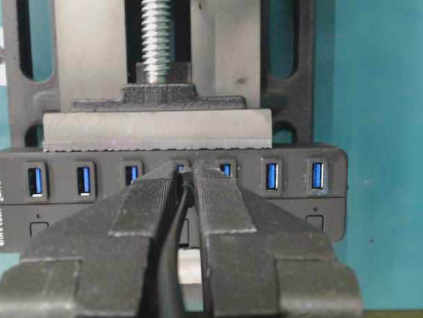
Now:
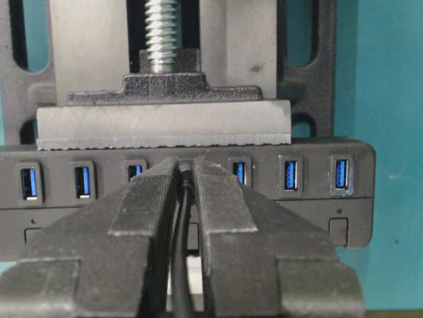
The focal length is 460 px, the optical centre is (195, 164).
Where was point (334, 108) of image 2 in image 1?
[313, 118]
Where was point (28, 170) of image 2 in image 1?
[34, 169]
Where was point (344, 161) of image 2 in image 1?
[319, 164]
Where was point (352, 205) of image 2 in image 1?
[327, 203]
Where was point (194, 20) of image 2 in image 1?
[186, 37]
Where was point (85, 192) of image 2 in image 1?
[86, 190]
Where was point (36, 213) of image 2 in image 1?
[41, 208]
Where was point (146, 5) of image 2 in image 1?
[143, 23]
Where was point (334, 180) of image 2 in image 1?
[311, 181]
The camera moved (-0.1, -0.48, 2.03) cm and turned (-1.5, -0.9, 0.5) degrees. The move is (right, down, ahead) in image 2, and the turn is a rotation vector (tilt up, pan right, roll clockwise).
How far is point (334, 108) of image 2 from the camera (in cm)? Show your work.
Same point in image 1: (313, 118)
Lens distortion: small
Corrected for the turn = (313, 118) rotated by (1.5, 0.9, -0.5) degrees = (321, 105)
Parallax in x = 321 - 334 = -13 px
Pixels from centre = 321 - 195 = 126 px
Depth = (focal length * move right - pixels from centre * move ahead) / parallax = (460 * (-0.1) - 126 * 2.03) / (-13) = (-46 - 255.78) / (-13) = -301.78 / (-13) = 23.2 cm
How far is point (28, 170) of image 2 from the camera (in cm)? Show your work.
Same point in image 1: (34, 169)
Lens distortion: small
Corrected for the turn = (34, 169) rotated by (1.5, 0.9, -0.5) degrees = (42, 158)
Parallax in x = 42 - 28 = 14 px
Pixels from centre = 42 - 195 = -153 px
Depth = (focal length * move right - pixels from centre * move ahead) / parallax = (460 * (-0.1) - (-153) * 2.03) / 14 = (-46 - (-310.59)) / 14 = 264.59 / 14 = 18.9 cm
